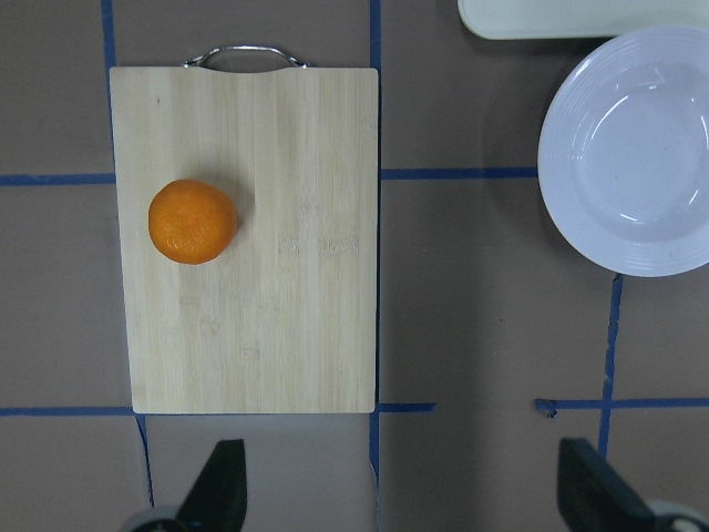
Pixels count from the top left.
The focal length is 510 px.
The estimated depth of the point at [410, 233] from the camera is 19.6 in.
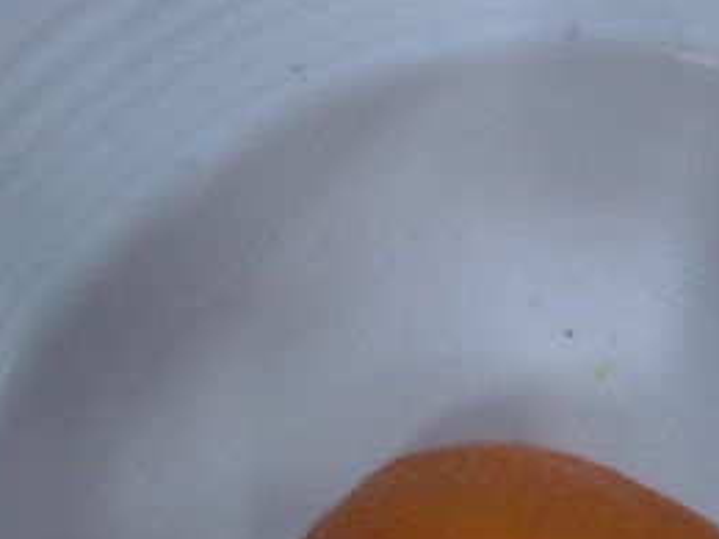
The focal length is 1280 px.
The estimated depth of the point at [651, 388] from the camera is 7.3 in.
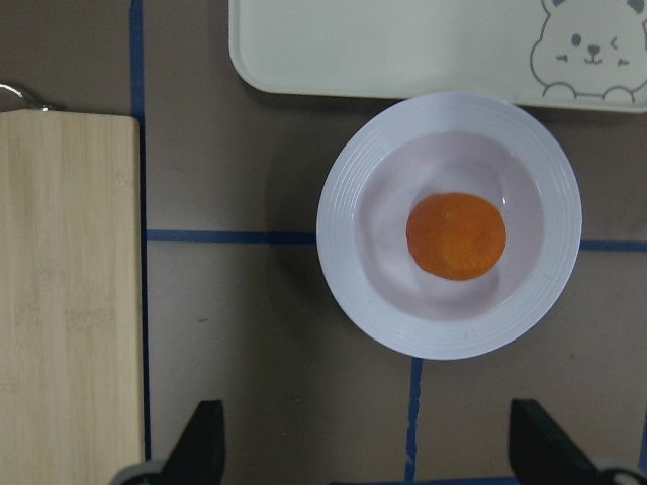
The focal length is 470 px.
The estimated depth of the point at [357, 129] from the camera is 15.5 in.
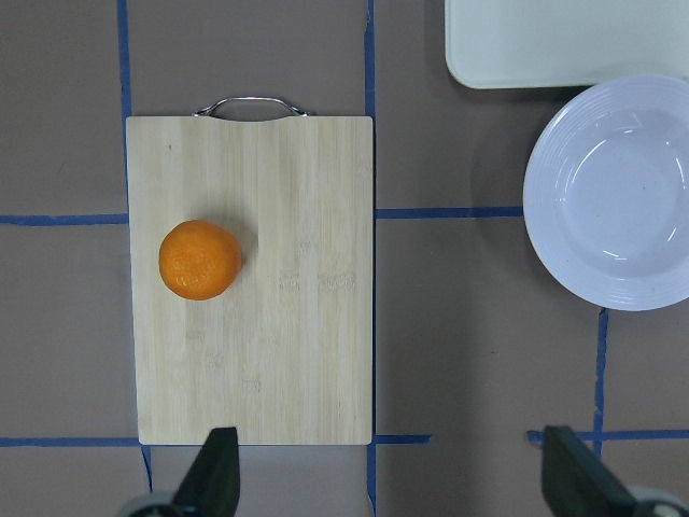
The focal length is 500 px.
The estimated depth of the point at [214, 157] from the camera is 19.3 in.
